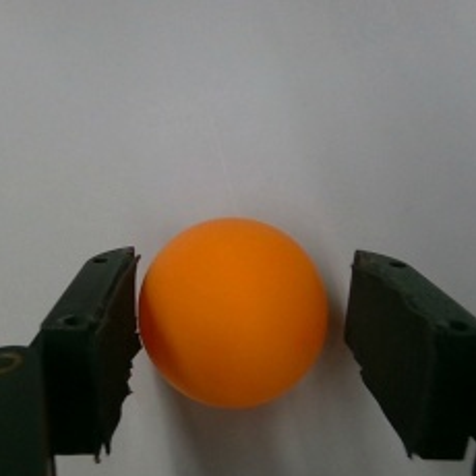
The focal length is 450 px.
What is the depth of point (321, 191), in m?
0.12
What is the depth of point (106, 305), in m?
0.07
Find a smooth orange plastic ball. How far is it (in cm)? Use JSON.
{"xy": [236, 251], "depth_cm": 8.1}
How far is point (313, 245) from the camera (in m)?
0.12
